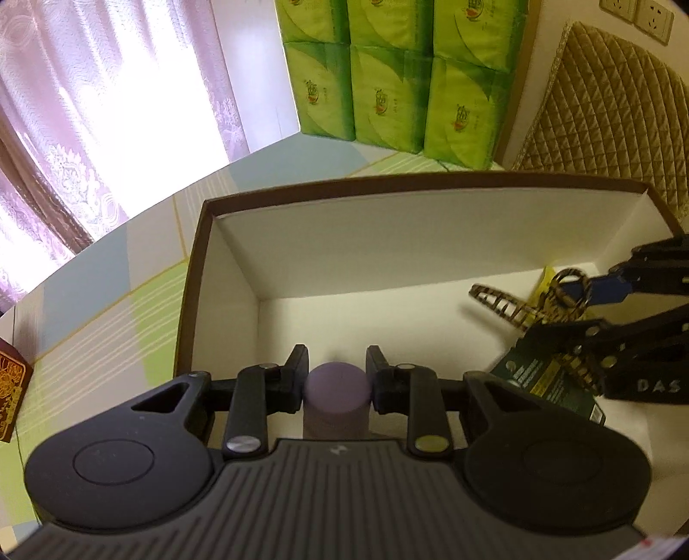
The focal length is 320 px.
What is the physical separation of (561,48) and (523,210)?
0.588 metres

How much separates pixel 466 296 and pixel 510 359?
2.70 inches

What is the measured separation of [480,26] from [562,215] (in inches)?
6.92

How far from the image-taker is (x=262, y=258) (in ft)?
0.683

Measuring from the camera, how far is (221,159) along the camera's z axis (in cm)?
120.2

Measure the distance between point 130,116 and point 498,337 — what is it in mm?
1214

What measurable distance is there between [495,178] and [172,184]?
129.9 centimetres

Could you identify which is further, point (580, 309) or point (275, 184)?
point (275, 184)

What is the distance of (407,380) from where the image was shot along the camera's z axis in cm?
9.8

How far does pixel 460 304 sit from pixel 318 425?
0.174 m

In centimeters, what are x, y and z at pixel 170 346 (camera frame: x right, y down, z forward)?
(-14.1, 6.1, 23.8)

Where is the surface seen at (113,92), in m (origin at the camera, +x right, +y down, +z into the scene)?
(-0.749, -0.604, 0.738)

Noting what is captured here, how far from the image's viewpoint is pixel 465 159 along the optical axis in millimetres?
327

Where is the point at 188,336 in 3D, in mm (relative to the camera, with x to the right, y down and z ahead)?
(-65, 27, 126)

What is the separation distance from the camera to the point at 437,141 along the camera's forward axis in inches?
12.75

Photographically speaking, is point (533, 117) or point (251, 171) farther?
point (533, 117)

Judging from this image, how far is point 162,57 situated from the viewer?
2.464ft

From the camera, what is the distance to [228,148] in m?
1.178

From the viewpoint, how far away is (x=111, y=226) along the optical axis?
1049mm

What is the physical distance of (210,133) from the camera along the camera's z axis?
1.087m

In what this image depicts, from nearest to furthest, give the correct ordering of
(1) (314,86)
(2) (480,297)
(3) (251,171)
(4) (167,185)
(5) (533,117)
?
(2) (480,297)
(1) (314,86)
(3) (251,171)
(5) (533,117)
(4) (167,185)

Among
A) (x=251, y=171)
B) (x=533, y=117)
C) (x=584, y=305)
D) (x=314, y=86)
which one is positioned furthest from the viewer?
(x=533, y=117)

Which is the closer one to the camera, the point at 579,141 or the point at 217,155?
the point at 579,141
